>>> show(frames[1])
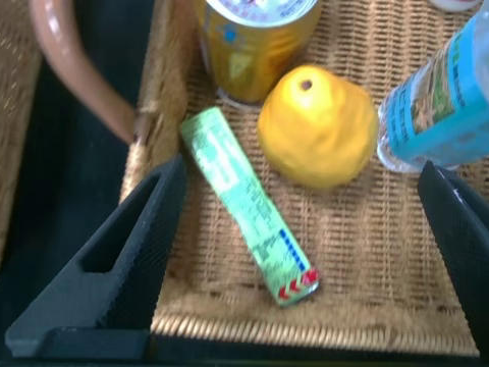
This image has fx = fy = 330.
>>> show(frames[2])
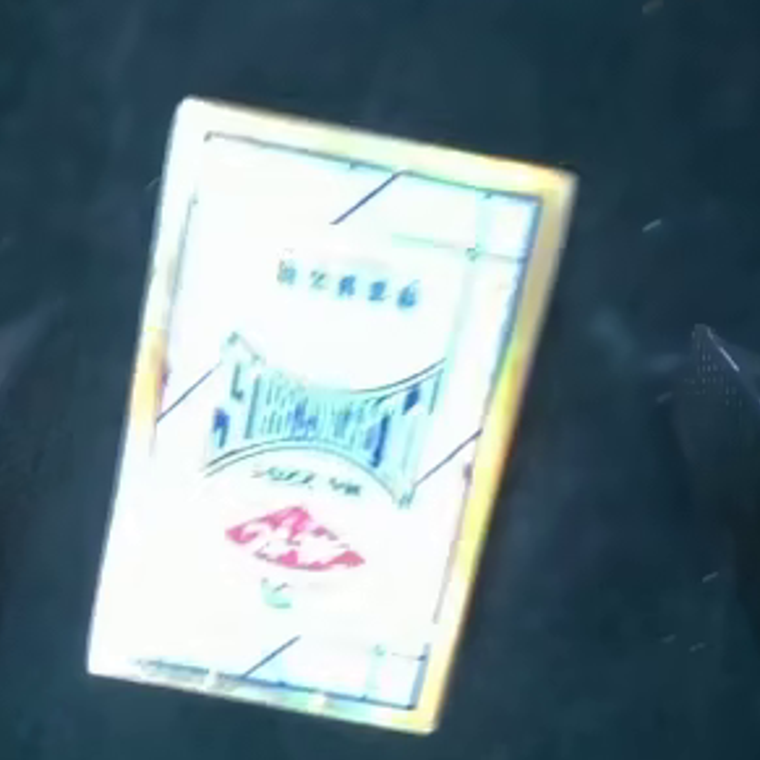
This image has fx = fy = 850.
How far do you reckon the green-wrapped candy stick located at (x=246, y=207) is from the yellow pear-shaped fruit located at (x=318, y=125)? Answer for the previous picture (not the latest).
About 2.6 inches

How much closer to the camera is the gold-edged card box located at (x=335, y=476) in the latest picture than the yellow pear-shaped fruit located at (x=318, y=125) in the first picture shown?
1.3 inches

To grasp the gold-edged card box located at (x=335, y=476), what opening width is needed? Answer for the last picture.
About 2.3 inches

